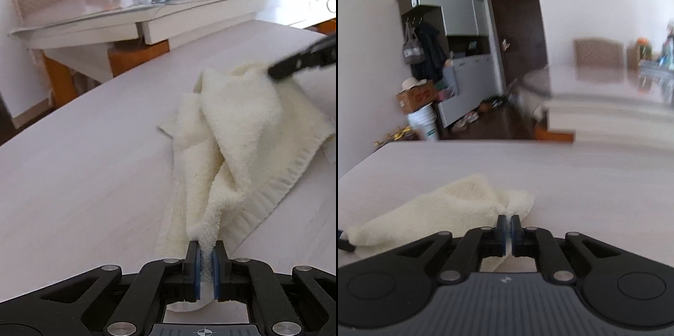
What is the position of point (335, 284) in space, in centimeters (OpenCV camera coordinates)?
(5.2, 3.7, 7.2)

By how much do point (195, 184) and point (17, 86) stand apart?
1845mm

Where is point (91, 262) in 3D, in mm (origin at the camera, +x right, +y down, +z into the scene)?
(-56, 65, 185)

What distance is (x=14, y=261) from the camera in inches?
7.70

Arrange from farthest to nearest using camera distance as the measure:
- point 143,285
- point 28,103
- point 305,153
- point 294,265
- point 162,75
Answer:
point 28,103
point 162,75
point 305,153
point 294,265
point 143,285

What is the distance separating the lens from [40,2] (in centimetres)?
126.5

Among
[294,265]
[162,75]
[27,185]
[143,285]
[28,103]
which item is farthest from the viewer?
[28,103]

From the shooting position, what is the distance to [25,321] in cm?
5.6

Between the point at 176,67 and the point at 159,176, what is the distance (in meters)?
0.226

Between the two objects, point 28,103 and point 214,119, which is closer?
point 214,119

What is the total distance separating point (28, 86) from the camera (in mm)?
1657

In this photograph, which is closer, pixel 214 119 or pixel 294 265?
pixel 294 265

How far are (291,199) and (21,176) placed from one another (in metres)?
0.265

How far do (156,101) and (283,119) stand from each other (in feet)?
0.535

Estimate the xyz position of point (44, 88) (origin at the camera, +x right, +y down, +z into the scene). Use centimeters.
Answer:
(-84.9, -53.8, 172.9)

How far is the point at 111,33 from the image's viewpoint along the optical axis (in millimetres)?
410

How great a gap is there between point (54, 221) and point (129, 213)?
0.222 ft

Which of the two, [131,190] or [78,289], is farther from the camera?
[131,190]

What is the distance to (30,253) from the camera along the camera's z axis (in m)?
0.199

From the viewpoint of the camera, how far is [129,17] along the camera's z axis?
1.266 ft

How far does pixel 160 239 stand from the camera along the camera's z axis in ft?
0.615

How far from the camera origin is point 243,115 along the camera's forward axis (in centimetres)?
20.9

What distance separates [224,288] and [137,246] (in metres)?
0.101
